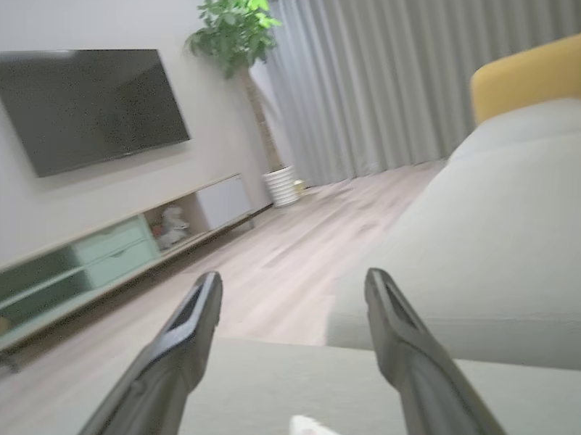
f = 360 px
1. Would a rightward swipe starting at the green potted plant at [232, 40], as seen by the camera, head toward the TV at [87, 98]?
no
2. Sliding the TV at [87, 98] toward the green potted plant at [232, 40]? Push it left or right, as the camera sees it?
right
